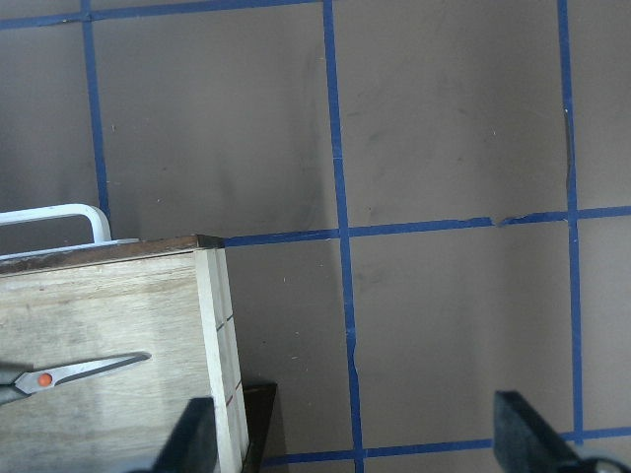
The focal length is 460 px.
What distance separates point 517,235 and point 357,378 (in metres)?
0.226

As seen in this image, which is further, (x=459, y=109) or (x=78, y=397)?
(x=459, y=109)

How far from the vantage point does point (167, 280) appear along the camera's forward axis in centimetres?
36.0

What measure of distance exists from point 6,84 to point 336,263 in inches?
15.07

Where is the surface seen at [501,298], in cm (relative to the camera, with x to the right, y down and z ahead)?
(19.4, 6.3, 48.2)

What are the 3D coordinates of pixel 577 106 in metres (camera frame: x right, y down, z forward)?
(0.266, -0.135, 0.467)

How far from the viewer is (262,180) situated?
47.1 centimetres

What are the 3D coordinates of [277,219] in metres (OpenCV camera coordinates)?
(-0.041, -0.020, 0.475)

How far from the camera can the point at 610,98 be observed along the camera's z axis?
46.6 centimetres

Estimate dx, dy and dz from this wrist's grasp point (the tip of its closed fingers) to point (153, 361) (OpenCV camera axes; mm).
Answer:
(-141, 39, 199)

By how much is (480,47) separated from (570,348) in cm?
32.8

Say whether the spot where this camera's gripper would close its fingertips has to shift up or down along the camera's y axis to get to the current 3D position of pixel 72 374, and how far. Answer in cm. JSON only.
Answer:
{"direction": "down", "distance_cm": 4.9}

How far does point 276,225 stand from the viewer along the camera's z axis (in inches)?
18.70

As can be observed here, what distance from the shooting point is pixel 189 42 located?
1.508 feet

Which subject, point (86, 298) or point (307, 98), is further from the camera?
point (307, 98)

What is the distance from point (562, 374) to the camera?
489 millimetres

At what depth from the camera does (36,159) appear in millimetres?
468

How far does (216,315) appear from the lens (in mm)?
317

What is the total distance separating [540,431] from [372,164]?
37.4 centimetres

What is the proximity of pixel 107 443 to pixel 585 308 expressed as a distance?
47.3 centimetres

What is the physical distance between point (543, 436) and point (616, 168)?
1.487 ft

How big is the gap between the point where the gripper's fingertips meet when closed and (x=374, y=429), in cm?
36.7

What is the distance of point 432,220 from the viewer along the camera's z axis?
475 millimetres

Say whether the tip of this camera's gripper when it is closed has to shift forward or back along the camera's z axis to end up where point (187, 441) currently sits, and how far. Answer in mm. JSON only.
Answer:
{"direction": "back", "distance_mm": 43}
